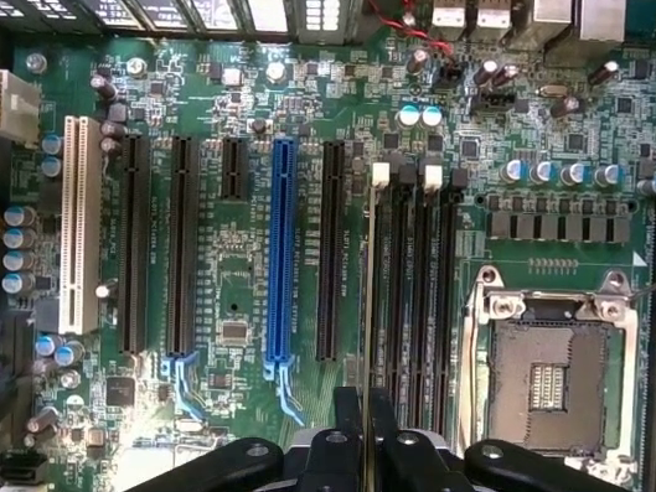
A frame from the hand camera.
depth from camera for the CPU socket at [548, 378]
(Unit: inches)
Maybe 8.2 inches.

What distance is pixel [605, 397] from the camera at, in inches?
I'd say 8.3 inches.

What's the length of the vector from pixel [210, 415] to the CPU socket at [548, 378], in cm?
Roughly 14.6 centimeters.

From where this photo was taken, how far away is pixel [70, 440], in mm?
Maybe 204 millimeters.

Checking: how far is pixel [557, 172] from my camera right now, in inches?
8.3 inches from the camera.

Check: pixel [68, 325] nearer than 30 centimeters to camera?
yes

